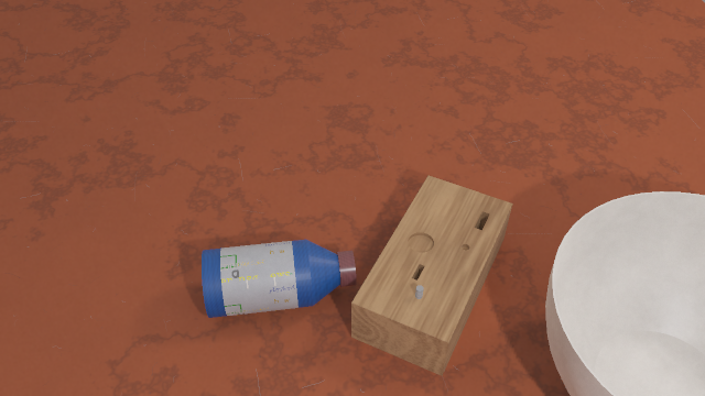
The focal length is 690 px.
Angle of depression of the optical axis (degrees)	46
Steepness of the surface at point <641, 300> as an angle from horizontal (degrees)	45
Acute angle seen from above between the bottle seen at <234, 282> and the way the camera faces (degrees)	82
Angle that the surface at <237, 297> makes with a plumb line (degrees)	23
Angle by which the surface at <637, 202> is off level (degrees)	89
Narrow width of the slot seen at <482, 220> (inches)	0.3
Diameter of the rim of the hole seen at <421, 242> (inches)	0.9
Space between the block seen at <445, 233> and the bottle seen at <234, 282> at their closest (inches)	0.5
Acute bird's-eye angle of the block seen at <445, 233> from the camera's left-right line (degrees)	64
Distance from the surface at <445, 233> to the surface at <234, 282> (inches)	7.1
